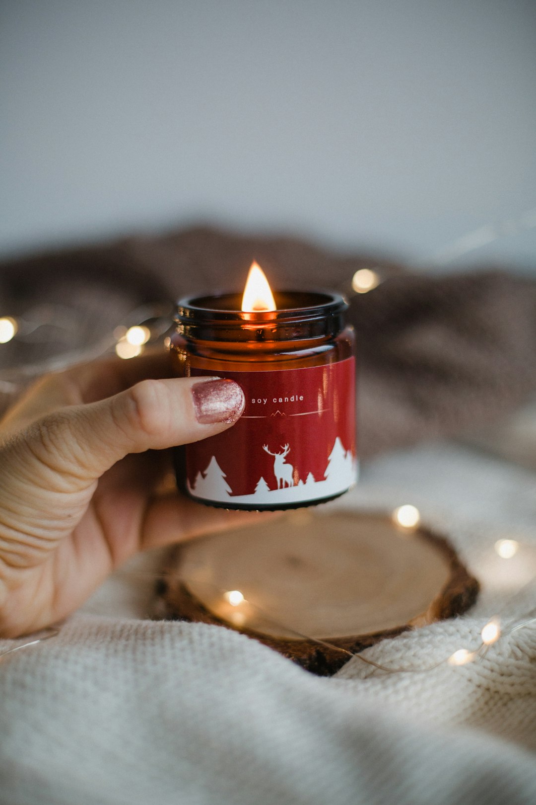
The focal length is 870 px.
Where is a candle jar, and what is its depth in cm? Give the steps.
Position in the image: (277, 401)
Edge pixels: (276, 294), (277, 509)
Apparent span = sqrt((277 - 276)^2 + (509 - 294)^2) = 215 px
True span: about 7.8 cm
Depth = focal length * true span / apparent span = 870 * 7.8 / 215 = 31.6 cm
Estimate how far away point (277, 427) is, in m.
0.315
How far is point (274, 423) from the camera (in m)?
0.315
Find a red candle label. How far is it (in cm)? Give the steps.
Position in the image: (282, 440)
Edge pixels: (194, 496), (354, 393)
Apparent span = sqrt((354 - 194)^2 + (496 - 393)^2) = 190 px
True span: about 7.0 cm
Depth = focal length * true span / apparent span = 870 * 7.0 / 190 = 32.1 cm
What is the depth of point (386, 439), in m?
0.513
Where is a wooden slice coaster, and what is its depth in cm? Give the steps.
Position in the image: (319, 582)
Edge pixels: (160, 584), (476, 580)
Apparent span = sqrt((476 - 160)^2 + (584 - 580)^2) = 316 px
True span: about 13.8 cm
Depth = focal length * true span / apparent span = 870 * 13.8 / 316 = 38.0 cm
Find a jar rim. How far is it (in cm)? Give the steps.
Position in the image: (281, 314)
Edge pixels: (177, 309), (347, 304)
Apparent span = sqrt((347 - 177)^2 + (309 - 304)^2) = 170 px
True span: about 6.4 cm
Depth = focal length * true span / apparent span = 870 * 6.4 / 170 = 32.8 cm
